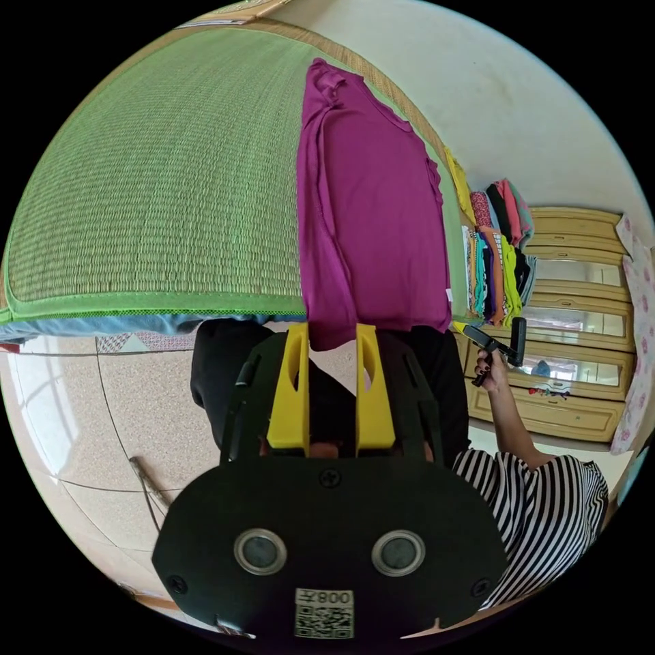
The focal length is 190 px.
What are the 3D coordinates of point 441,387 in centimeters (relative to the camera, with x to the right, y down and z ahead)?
(27.0, 13.1, 40.8)

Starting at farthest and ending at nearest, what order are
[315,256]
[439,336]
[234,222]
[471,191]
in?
[471,191]
[439,336]
[315,256]
[234,222]

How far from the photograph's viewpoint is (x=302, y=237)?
0.547 ft

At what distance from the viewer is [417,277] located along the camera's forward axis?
33.7 cm

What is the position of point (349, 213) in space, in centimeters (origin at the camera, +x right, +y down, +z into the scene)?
(2.5, -15.1, 21.6)

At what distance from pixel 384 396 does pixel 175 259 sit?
6.51 inches

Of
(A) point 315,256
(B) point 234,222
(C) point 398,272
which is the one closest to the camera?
(B) point 234,222

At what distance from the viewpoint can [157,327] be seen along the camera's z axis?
13.6 centimetres

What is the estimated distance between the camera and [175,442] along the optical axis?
500 mm

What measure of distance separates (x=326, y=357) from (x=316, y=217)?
73.6 centimetres

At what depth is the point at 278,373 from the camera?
3.43 inches

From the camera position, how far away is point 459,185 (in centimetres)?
62.0

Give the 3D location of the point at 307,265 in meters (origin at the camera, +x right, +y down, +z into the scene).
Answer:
(-0.021, -0.063, 0.172)

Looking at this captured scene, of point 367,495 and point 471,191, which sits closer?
point 367,495

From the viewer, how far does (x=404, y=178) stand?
30.6 centimetres

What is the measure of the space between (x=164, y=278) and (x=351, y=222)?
0.21 metres

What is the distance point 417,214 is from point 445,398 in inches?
16.50

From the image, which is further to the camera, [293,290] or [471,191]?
[471,191]

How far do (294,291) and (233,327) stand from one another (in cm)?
7.6

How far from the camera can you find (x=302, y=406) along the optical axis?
0.241ft

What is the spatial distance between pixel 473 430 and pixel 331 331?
1688 millimetres

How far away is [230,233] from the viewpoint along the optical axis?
13.6 cm

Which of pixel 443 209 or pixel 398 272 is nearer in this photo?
pixel 398 272
